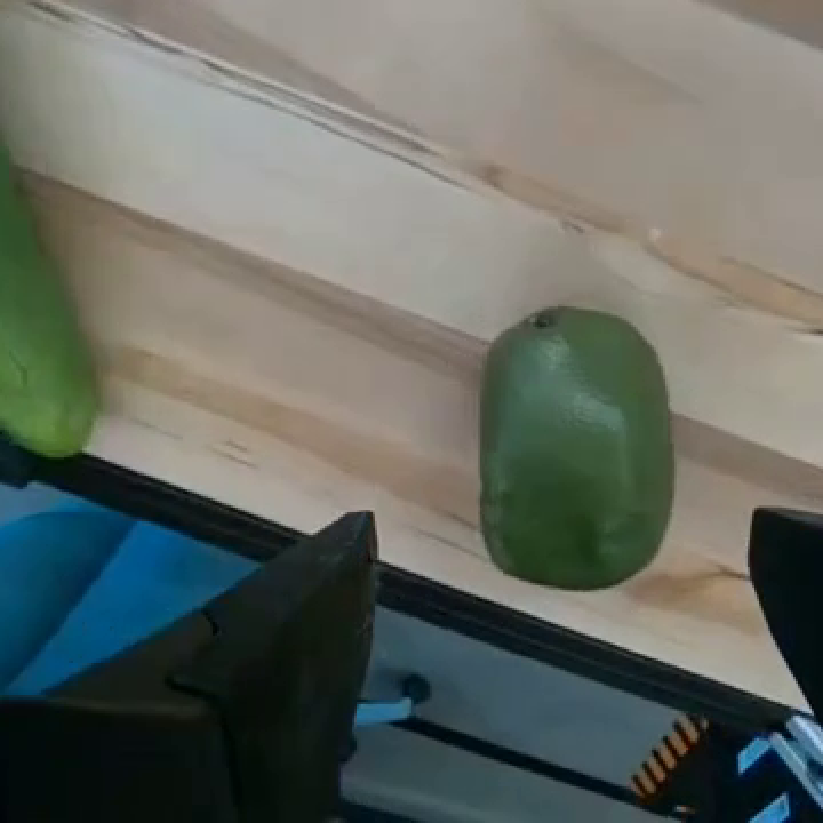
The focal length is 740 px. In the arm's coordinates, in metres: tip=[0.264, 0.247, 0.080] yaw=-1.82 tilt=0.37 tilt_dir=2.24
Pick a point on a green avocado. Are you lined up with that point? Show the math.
Green avocado: at (577, 446)
Going straight down, the gripper lands at: (611, 338)
Error right in the image ~ -0.004 m
Error up in the image ~ -0.017 m
Image right, in the arm's axes = (cos(yaw), sin(yaw)) = (cos(-1.82), sin(-1.82)) = (-0.247, -0.969)
Image up, in the arm's axes = (-sin(yaw), cos(yaw)) = (0.969, -0.247)
Move = error right * image right + error up * image up = -0.004 * (-0.247, -0.969) + (-0.017) * (0.969, -0.247) = (-0.015, 0.008) m
New position = tip + move = (0.264, 0.247) + (-0.015, 0.008) = (0.249, 0.255) m
Length of the move = sqrt((-0.015)**2 + 0.008**2) = 0.017 m
Lined up (within 0.02 m)? 0.017 < 0.02, so yes
